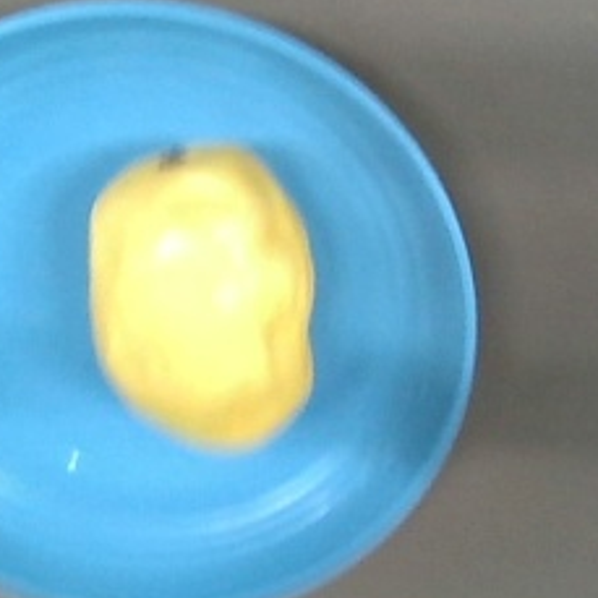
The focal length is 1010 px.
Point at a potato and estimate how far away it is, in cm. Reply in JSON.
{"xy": [204, 296], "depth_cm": 26.2}
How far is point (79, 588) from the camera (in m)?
0.34
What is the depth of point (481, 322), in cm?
32.1
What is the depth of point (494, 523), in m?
0.35
